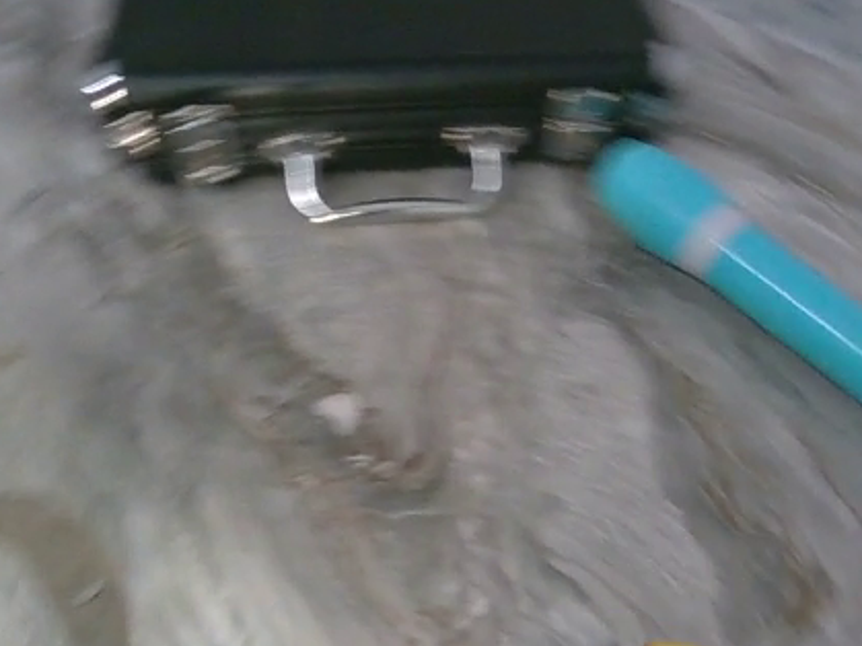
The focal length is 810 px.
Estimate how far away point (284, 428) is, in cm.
34.0
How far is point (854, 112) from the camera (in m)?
0.490
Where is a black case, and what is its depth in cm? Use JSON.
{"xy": [383, 1], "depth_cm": 42.9}
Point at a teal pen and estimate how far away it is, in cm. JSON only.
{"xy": [815, 321], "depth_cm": 35.0}
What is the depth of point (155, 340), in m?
0.367
